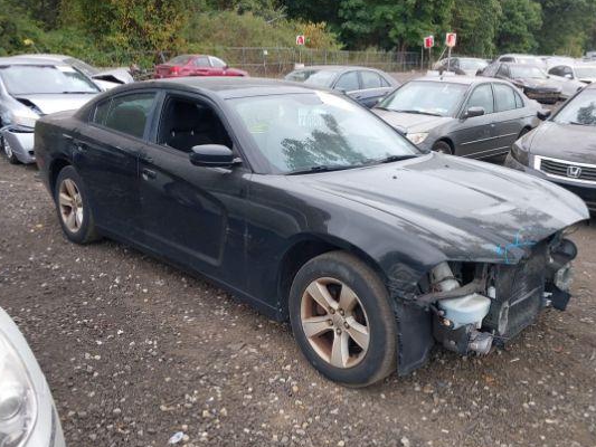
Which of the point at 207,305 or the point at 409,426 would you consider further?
the point at 207,305

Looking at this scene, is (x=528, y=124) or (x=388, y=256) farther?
(x=528, y=124)

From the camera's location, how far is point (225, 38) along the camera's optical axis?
3293cm

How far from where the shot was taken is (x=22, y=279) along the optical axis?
4582 millimetres

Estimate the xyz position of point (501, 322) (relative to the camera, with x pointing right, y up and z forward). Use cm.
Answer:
(106, -52, 309)

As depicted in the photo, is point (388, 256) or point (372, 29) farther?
point (372, 29)

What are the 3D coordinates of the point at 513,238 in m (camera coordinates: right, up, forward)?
(1.10, -0.08, 3.00)

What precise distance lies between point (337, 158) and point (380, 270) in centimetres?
118

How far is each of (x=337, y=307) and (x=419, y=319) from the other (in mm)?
441

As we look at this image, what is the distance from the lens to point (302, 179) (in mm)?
3511

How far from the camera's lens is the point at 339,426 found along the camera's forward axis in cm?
296

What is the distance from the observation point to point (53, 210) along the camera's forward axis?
6363mm

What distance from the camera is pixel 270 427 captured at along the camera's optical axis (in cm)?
294

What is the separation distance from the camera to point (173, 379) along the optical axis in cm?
330

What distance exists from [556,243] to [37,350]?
318cm

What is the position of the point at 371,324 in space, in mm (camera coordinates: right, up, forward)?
(373, -511, 2980)

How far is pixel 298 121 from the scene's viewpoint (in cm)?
403

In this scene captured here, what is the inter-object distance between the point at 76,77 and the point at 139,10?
19950 millimetres

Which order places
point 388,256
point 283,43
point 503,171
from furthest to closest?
point 283,43, point 503,171, point 388,256

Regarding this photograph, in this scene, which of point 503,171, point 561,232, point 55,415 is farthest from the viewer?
point 503,171

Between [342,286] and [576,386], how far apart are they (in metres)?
1.47

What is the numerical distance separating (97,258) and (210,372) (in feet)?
6.83

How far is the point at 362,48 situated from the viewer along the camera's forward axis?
44731mm
